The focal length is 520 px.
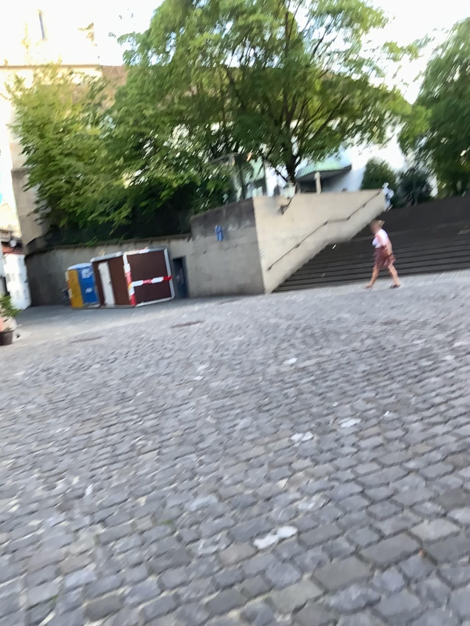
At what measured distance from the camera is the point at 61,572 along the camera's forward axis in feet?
7.54

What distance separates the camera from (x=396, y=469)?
8.91ft

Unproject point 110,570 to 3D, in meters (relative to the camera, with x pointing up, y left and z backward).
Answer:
(-1.14, 0.53, -2.25)

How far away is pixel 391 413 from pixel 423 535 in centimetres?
147

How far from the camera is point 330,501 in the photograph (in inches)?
98.7

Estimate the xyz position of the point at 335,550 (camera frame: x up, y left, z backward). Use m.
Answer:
(-0.99, -0.41, -2.12)

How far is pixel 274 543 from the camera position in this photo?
7.37ft

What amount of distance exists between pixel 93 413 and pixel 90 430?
0.53 meters

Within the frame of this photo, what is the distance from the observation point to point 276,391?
457cm

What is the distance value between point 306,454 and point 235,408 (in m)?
1.25

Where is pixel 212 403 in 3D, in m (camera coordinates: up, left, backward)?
(-0.84, 0.18, -4.52)

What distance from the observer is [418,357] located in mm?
4910

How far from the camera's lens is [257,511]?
2545 millimetres

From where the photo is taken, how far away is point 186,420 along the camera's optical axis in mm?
4148

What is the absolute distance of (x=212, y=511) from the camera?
2.62 meters

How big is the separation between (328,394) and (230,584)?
2394mm

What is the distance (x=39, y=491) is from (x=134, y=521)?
897 millimetres
